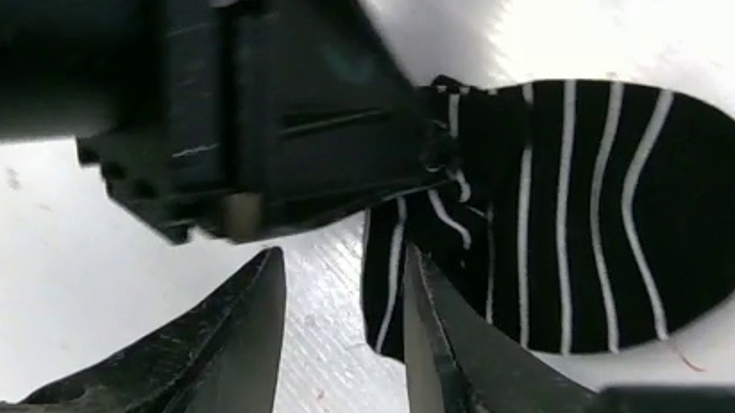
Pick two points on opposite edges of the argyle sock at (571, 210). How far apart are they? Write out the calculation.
True span ~ 8.0 cm
Edge pixels: (568, 353), (574, 81)
Apparent span = sqrt((574 - 568)**2 + (353 - 81)**2) = 272 px
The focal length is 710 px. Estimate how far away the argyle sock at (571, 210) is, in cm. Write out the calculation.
Distance from the camera = focal length * true span / apparent span = 710 * 8.0 / 272 = 20.9 cm
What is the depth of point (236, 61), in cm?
14.0
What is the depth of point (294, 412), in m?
0.243
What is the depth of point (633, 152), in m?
0.201
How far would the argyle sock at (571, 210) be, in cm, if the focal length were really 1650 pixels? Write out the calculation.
Distance from the camera = focal length * true span / apparent span = 1650 * 8.0 / 272 = 48.5 cm
